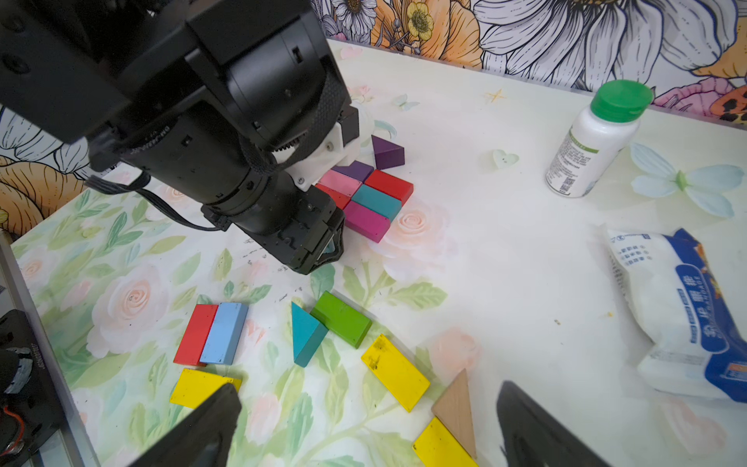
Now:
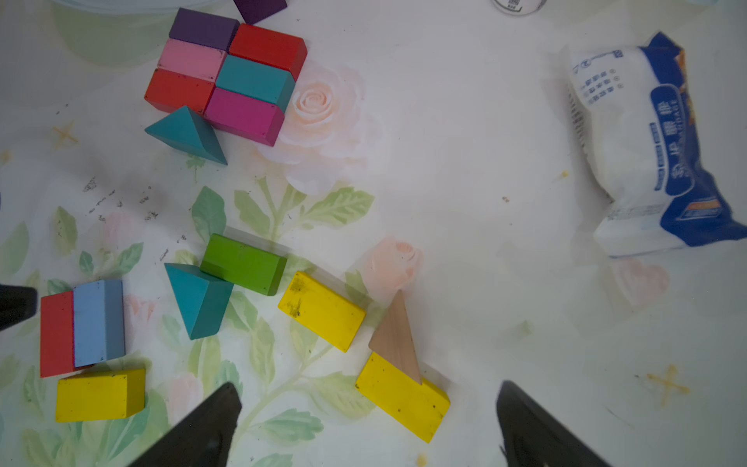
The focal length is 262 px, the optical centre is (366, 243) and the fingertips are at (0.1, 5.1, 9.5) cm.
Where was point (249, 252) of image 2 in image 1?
[348, 310]
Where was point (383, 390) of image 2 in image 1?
[436, 459]
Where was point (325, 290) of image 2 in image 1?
[400, 355]
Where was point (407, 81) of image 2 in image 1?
[481, 222]
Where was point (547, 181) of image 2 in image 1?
[593, 316]
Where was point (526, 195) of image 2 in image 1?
[574, 322]
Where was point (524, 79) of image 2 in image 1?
[572, 238]
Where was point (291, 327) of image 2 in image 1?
[364, 380]
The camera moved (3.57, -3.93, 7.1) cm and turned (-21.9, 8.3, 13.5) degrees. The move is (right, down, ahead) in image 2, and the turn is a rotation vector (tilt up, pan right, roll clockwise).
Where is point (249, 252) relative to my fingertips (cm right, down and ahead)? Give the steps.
Same point in image 1: (348, 310)
Lens distortion: small
Without the rotation = (348, 310) rotated by (21.9, -8.3, -13.5) degrees = (314, 216)
Shift in x = 314 - 249 = 65 px
Pixels from centre = 314 - 366 = -52 px
Depth = (focal length * move right - pixels from centre * move ahead) / shift = (262 * 3.57 - (-52) * 7.1) / 65 = (935.34 - (-369.2)) / 65 = 1304.54 / 65 = 20.1 cm
Right of the camera = (x - centre x) * depth / focal length = (249 - 366) * 20.1 / 262 = -9.0 cm
Down from the camera = (y - centre y) * depth / focal length = (252 - 243) * 20.1 / 262 = 0.7 cm
From the fingertips = (right, down, depth) - fingertips = (-9.0, 0.7, 20.1) - (0.1, 5.1, 9.5) = (-9.1, -4.4, 10.6) cm
Between the fingers? no
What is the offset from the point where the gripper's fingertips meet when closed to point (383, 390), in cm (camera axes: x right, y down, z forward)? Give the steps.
Same point in image 1: (436, 459)
Lens distortion: small
Without the rotation = (436, 459) rotated by (21.9, -8.3, -13.5) degrees = (415, 310)
Shift in y = 310 - 390 = -80 px
Pixels from centre = 310 - 243 = 67 px
Depth = (focal length * move down - pixels from centre * move ahead) / shift = (262 * (-3.93) - 67 * 7.1) / (-80) = (-1029.66 - 475.7) / (-80) = -1505.36 / (-80) = 18.8 cm
Right of the camera: about 1.2 cm
Down from the camera: about 9.8 cm
From the fingertips = (right, down, depth) - fingertips = (1.2, 9.8, 18.8) - (0.1, 5.1, 9.5) = (1.1, 4.7, 9.3) cm
Between the fingers? no
